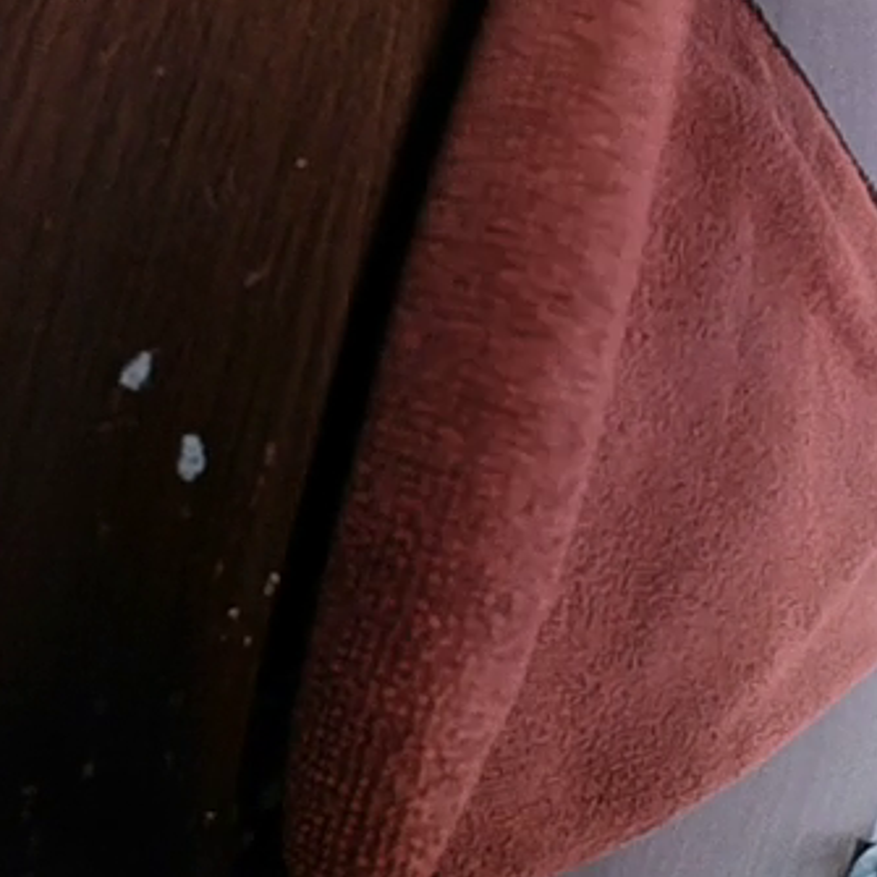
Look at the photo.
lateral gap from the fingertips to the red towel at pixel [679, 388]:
Right by 0.05 metres.
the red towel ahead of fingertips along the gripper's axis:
0.06 metres.
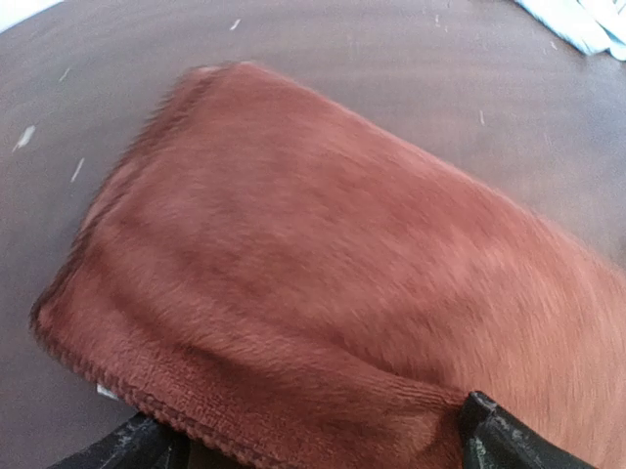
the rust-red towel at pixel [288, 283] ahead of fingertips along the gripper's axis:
0.03 metres.
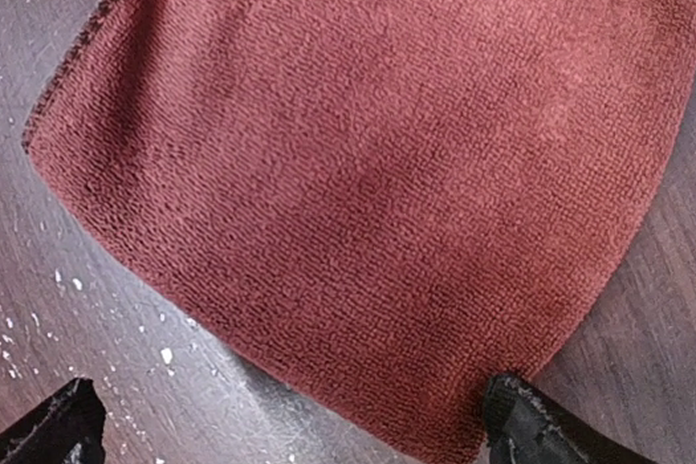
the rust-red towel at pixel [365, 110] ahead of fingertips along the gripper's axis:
0.03 metres.
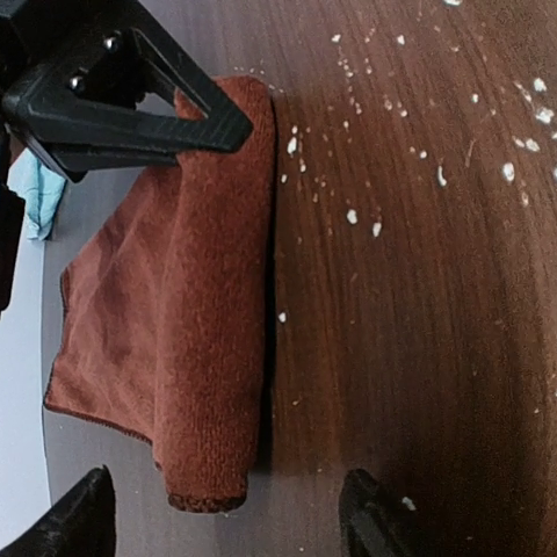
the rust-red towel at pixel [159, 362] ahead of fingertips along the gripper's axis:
0.04 metres.
